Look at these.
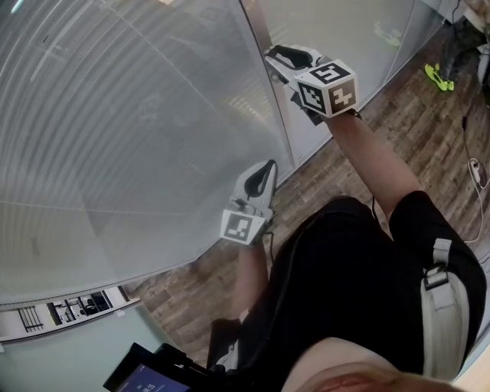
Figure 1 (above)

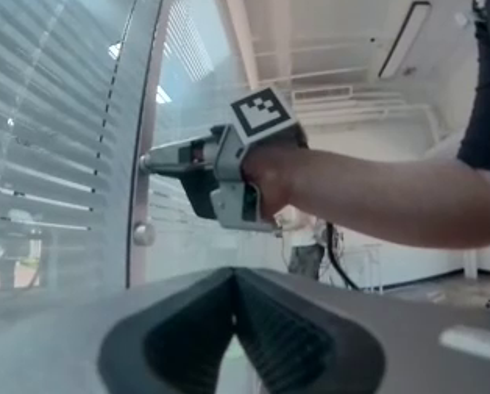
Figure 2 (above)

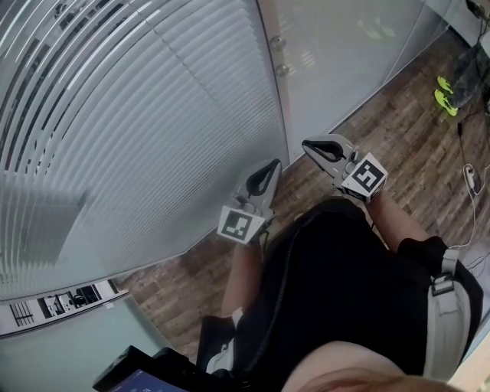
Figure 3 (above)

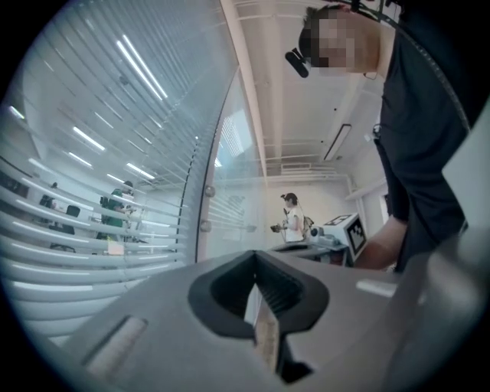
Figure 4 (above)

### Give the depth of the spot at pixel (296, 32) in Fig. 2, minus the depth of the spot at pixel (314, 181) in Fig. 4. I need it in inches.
-39.8 inches

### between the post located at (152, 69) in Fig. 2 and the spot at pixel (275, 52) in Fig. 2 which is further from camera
the spot at pixel (275, 52) in Fig. 2

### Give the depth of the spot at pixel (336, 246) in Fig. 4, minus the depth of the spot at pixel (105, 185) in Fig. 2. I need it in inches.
-4.5 inches

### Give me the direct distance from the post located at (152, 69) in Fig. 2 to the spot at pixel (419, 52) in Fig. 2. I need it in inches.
156.0 inches

